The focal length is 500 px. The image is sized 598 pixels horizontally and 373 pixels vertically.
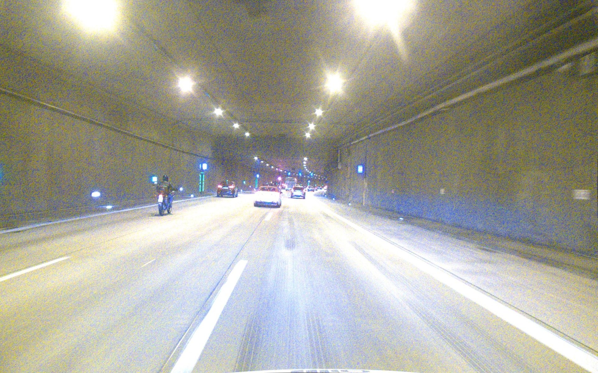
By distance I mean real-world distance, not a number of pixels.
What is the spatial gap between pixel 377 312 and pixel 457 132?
14.6m

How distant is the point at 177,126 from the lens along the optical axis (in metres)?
43.2

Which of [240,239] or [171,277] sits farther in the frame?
[240,239]

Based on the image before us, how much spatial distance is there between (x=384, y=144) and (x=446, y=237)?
18878 mm

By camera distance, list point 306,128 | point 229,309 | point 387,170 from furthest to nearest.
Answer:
point 306,128 → point 387,170 → point 229,309

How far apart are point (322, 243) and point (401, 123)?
1563cm

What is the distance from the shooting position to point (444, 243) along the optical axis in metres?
14.1

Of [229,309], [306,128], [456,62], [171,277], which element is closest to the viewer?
[229,309]

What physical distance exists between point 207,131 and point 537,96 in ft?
142

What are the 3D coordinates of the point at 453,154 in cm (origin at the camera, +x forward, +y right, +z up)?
(1989, 592, 110)

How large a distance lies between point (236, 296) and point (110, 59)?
14611mm

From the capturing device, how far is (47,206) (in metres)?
20.0

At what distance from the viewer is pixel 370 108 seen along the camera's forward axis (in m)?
31.8

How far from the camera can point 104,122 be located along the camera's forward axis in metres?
26.1

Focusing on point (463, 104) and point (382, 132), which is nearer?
point (463, 104)

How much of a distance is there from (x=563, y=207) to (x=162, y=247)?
954 cm

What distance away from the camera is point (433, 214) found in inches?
890

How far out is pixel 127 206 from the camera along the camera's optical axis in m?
27.0

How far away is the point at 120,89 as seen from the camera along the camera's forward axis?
25.5m

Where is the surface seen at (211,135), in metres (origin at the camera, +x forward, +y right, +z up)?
(58.20, -10.76, 5.35)

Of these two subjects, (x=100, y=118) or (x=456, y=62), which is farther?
(x=100, y=118)

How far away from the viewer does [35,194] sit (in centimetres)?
1907

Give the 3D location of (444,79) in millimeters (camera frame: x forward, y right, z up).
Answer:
(21217, 5917, 4195)
